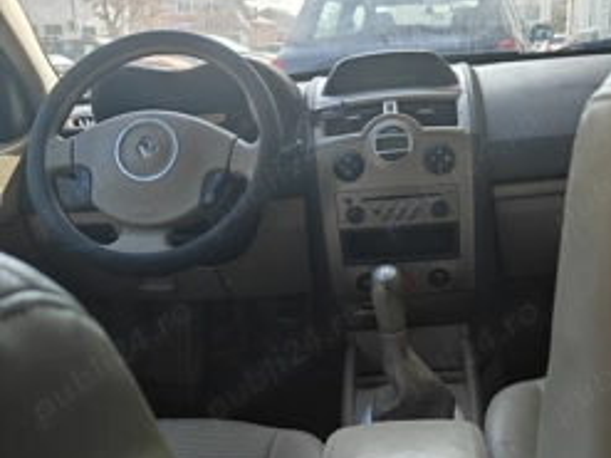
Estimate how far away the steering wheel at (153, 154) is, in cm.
102.7
